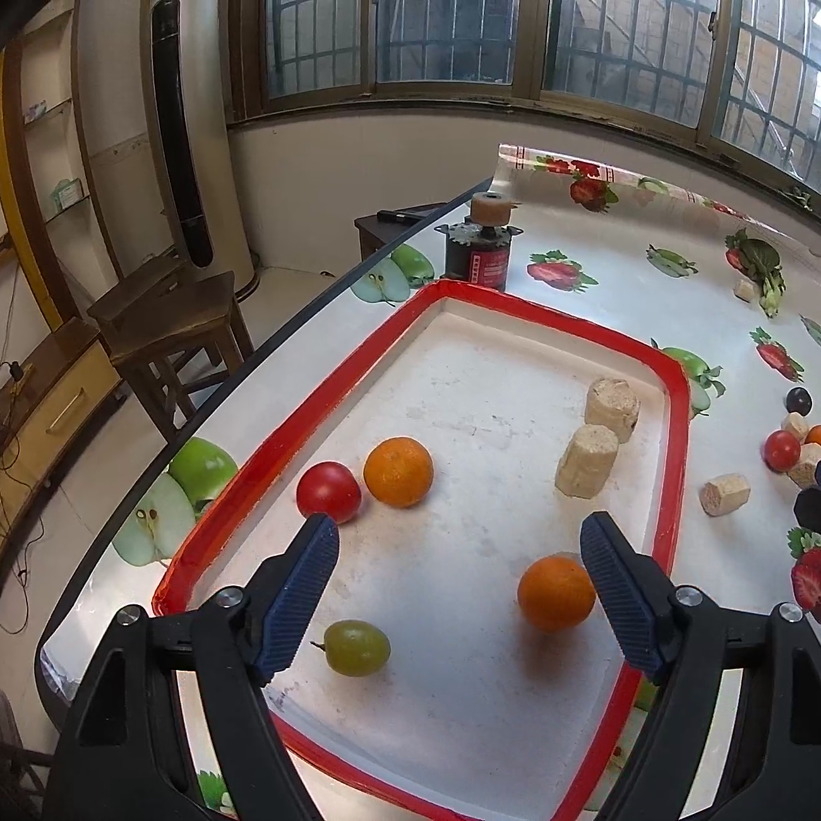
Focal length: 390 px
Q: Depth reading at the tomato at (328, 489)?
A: 17.5 centimeters or so.
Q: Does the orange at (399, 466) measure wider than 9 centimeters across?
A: No
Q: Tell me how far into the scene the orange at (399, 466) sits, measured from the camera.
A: Roughly 18.5 centimeters from the viewpoint.
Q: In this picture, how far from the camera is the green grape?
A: Roughly 13.1 centimeters from the viewpoint.
